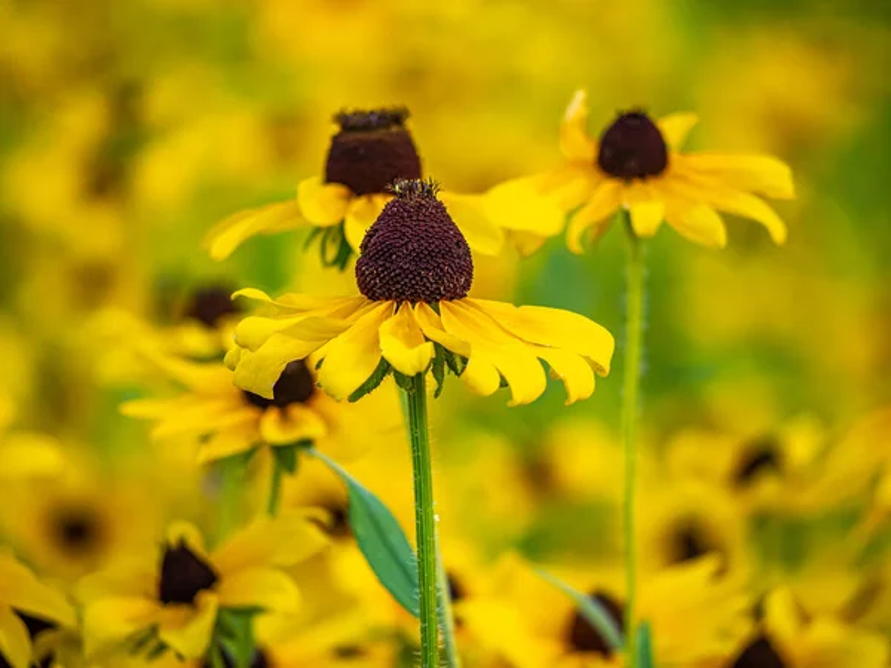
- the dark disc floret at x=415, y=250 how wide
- 1.7 centimetres.
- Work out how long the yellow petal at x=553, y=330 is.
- 2.5 centimetres.
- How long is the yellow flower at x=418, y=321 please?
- 5.7 centimetres.
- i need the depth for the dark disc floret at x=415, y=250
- 37.7 centimetres.
